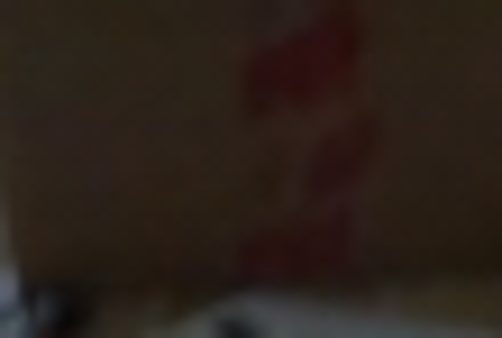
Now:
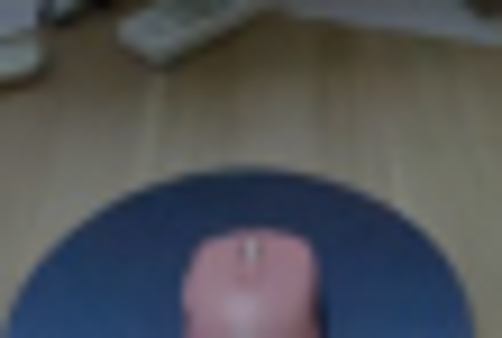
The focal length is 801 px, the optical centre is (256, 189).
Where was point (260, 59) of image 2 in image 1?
out of view
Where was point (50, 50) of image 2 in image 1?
out of view
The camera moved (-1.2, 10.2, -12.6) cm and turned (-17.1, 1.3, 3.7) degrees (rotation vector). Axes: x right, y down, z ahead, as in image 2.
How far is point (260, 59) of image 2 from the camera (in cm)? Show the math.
Match in image 1: out of view, so can't triangulate
Depth by eye: about 55.8 cm
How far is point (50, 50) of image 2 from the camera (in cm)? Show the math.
Match in image 1: out of view, so can't triangulate
Depth by eye: about 59.3 cm
